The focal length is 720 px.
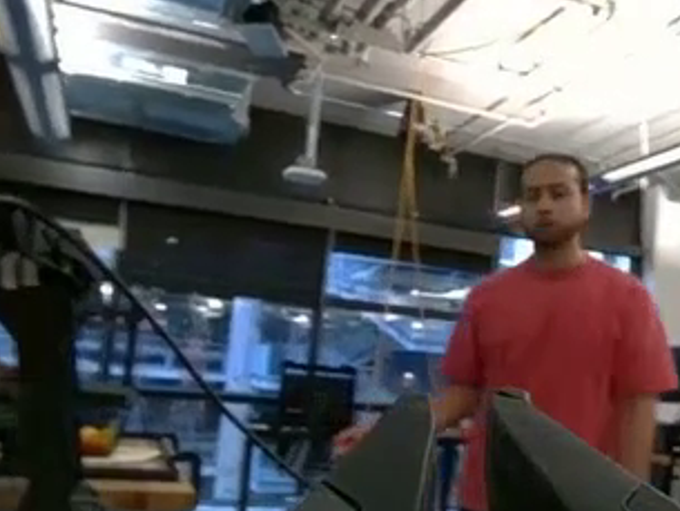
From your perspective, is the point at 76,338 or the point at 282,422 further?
the point at 282,422

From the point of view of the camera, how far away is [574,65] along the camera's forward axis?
3771 millimetres

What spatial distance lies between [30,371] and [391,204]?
4309 mm

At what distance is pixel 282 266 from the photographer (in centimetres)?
468.2

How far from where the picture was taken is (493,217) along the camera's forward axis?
5.08 meters

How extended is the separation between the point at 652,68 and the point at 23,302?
3714 millimetres

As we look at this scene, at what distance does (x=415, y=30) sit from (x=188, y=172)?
168.5 centimetres

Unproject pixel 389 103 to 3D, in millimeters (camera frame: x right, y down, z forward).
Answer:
(303, -901, 4430)

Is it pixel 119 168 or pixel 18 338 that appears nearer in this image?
pixel 18 338

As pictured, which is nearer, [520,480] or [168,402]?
[520,480]

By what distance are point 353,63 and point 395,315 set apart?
1.72 metres

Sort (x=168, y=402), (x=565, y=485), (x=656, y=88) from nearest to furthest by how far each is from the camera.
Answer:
(x=565, y=485) → (x=656, y=88) → (x=168, y=402)

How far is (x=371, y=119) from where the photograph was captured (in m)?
4.59

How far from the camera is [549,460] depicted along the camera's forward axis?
0.08 m

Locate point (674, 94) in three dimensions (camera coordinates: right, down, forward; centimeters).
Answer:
(180.2, -86.5, 383.4)

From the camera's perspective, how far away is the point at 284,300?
15.325 ft

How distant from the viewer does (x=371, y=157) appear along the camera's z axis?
4.83m

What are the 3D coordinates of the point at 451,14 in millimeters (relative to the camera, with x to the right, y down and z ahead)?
(500, -1062, 3273)

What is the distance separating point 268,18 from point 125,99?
4.703 feet

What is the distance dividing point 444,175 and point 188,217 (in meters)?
1.73

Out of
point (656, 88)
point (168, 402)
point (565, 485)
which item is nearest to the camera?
point (565, 485)

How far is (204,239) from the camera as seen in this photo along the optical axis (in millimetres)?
4558

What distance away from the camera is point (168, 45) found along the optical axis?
330.9cm
